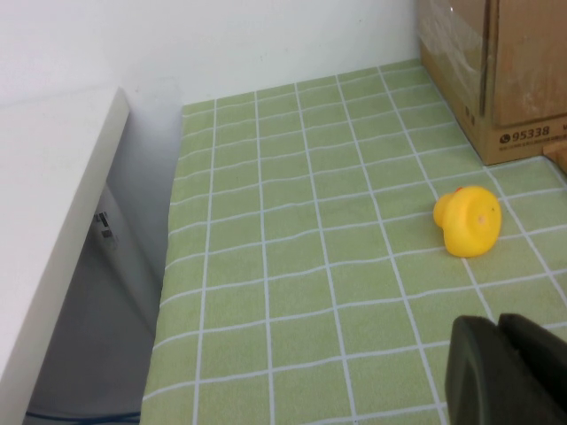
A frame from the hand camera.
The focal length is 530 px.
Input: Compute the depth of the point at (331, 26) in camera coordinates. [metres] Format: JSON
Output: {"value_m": 0.641}
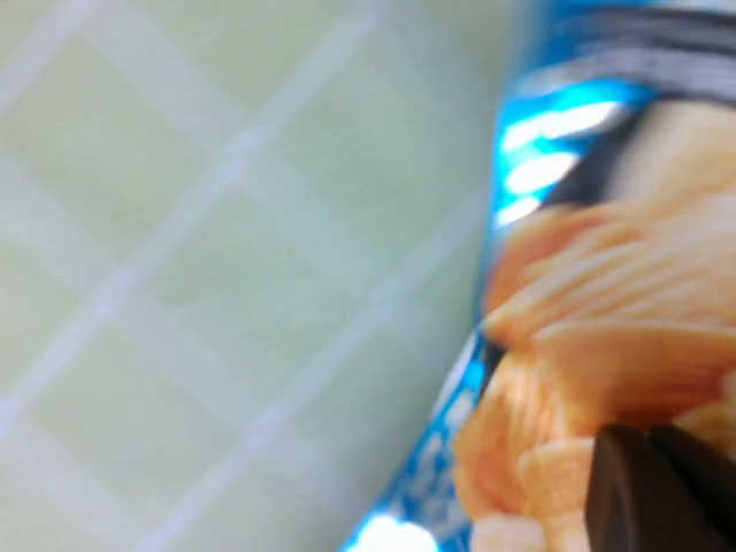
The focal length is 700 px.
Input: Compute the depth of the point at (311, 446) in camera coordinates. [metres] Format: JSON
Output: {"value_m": 0.175}
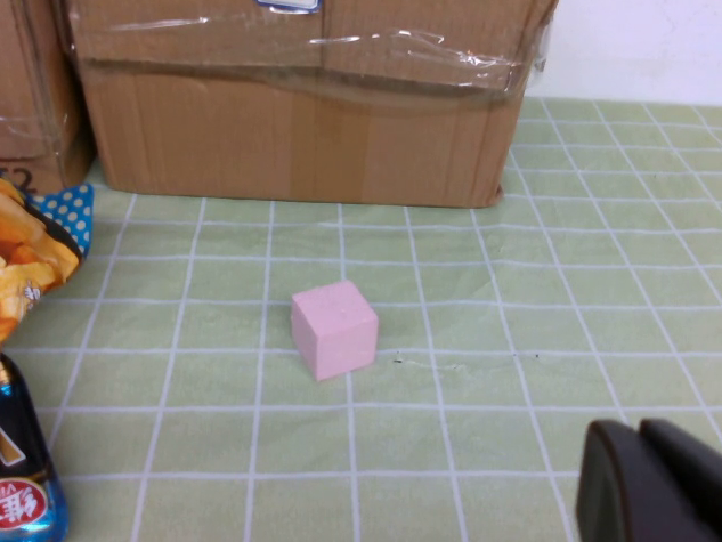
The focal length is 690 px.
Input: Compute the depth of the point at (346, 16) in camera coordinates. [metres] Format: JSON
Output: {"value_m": 0.407}
